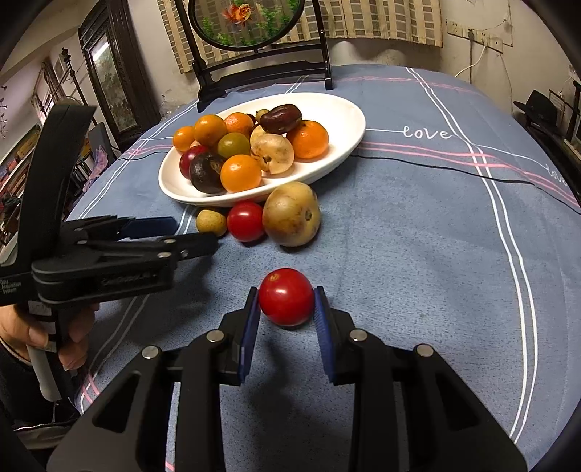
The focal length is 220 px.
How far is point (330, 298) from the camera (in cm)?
13.3
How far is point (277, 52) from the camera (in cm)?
40.9
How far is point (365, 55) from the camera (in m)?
0.770
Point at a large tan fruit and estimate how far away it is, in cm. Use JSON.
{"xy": [291, 215], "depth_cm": 13.9}
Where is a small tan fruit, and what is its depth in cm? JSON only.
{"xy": [208, 220], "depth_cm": 17.5}
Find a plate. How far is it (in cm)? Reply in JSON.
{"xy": [341, 117], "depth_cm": 24.6}
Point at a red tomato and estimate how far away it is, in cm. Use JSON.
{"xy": [285, 292], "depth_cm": 10.6}
